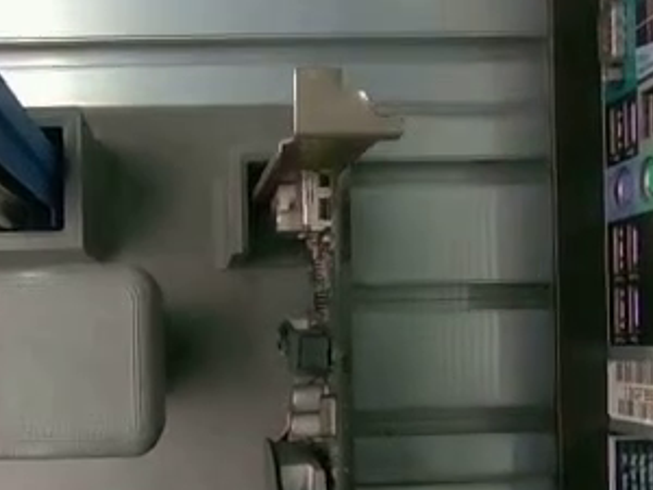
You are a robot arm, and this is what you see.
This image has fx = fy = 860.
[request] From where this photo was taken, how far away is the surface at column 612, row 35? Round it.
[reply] 27 cm.
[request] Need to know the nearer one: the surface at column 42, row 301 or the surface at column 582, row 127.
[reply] The surface at column 42, row 301.
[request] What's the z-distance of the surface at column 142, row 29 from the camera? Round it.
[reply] 28 cm.
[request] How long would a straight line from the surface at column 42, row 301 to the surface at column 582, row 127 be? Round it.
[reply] 20 cm.
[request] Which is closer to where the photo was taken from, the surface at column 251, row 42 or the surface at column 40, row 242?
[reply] The surface at column 40, row 242.
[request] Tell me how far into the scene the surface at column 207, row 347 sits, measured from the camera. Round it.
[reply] 26 cm.
